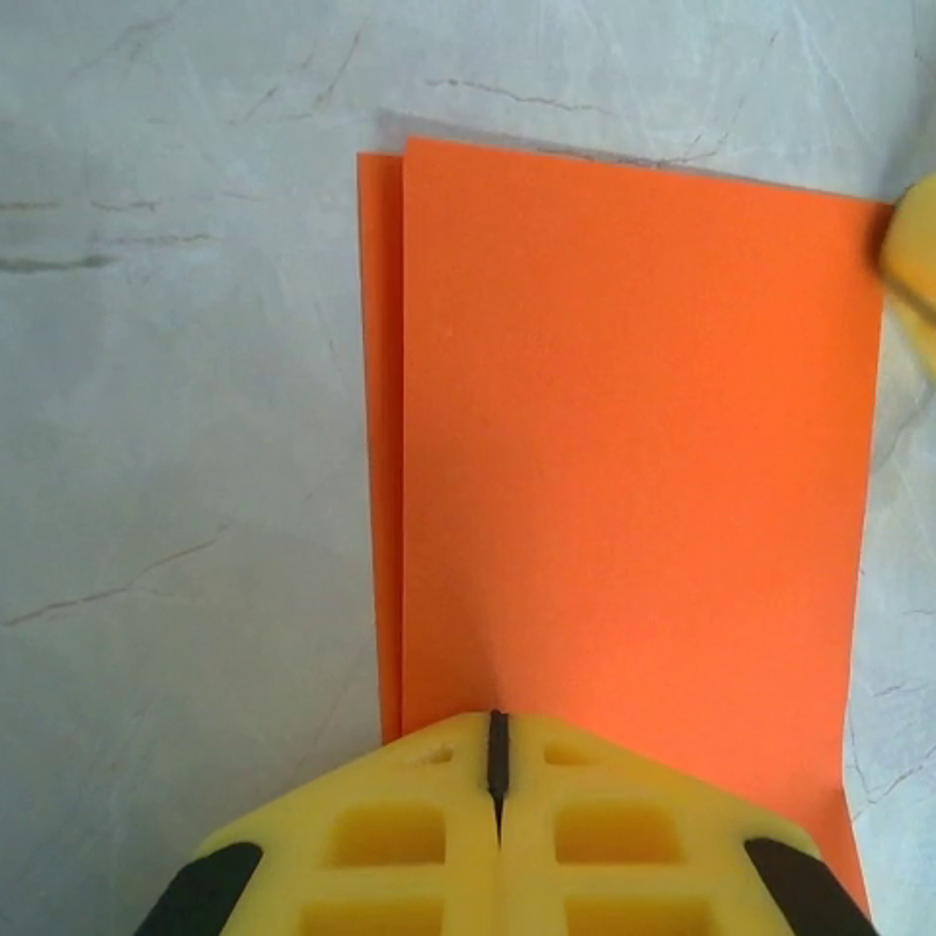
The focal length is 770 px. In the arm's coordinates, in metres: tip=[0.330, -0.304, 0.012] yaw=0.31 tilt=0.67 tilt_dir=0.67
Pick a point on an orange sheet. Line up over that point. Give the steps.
Orange sheet: pixel (642, 350)
Spot straight below the gripper: (487, 752)
Gap right in the picture ≈ 0.023 m
Gap up in the picture ≈ 0.048 m
Picture right, in the arm's axes = (cos(yaw), sin(yaw)) = (cos(0.31), sin(0.31)) = (0.952, 0.305)
Picture up, in the arm's axes = (-sin(yaw), cos(yaw)) = (-0.305, 0.952)
Move = gap right · picture right + gap up · picture up = 0.023 · (0.952, 0.305) + 0.048 · (-0.305, 0.952) = (0.007, 0.053) m
Goal = tip + move = (0.330, -0.304) + (0.007, 0.053) = (0.337, -0.251) m
Distance to move = √(0.007² + 0.053²) = 0.053 m
Lined up to begin with (within 0.02 m)? 0.053 ≥ 0.02, so no
